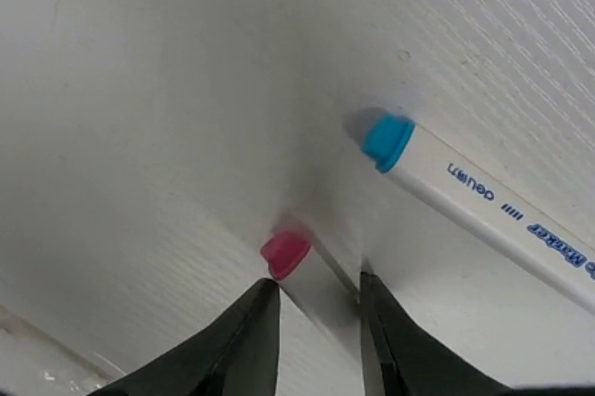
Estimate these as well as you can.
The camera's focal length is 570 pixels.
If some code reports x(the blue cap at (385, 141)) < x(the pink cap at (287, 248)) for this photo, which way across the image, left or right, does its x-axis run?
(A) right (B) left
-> (B)
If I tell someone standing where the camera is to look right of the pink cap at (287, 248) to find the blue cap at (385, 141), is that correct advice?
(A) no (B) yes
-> (B)
